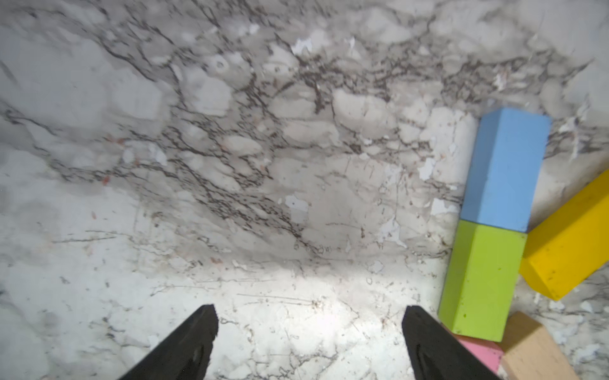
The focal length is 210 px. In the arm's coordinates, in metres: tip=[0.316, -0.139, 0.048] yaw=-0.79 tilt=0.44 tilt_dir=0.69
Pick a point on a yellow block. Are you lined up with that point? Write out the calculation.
Yellow block: at (553, 247)
Going straight down, the gripper lands at: (304, 276)
Gap right in the picture ~ 0.139 m
Gap up in the picture ~ 0.021 m
Picture right, in the arm's axes = (cos(yaw), sin(yaw)) = (cos(-0.79), sin(-0.79)) = (0.704, -0.710)
Picture up, in the arm's axes = (-sin(yaw), cos(yaw)) = (0.710, 0.704)
Move = gap right * picture right + gap up * picture up = 0.139 * (0.704, -0.710) + 0.021 * (0.710, 0.704) = (0.113, -0.084) m
Target = tip + move = (0.316, -0.139) + (0.113, -0.084) = (0.429, -0.223) m
Length of the move = sqrt(0.113**2 + (-0.084)**2) = 0.141 m
Lined up (within 0.02 m)? 0.141 >= 0.02, so no
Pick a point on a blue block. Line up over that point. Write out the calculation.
Blue block: at (512, 131)
Going straight down, the gripper lands at: (304, 276)
Gap right in the picture ~ 0.113 m
Gap up in the picture ~ 0.082 m
Picture right, in the arm's axes = (cos(yaw), sin(yaw)) = (cos(-0.79), sin(-0.79)) = (0.704, -0.710)
Picture up, in the arm's axes = (-sin(yaw), cos(yaw)) = (0.710, 0.704)
Move = gap right * picture right + gap up * picture up = 0.113 * (0.704, -0.710) + 0.082 * (0.710, 0.704) = (0.138, -0.023) m
Target = tip + move = (0.316, -0.139) + (0.138, -0.023) = (0.454, -0.162) m
Length of the move = sqrt(0.138**2 + (-0.023)**2) = 0.140 m
Already lined up (within 0.02 m)? 0.140 >= 0.02, so no
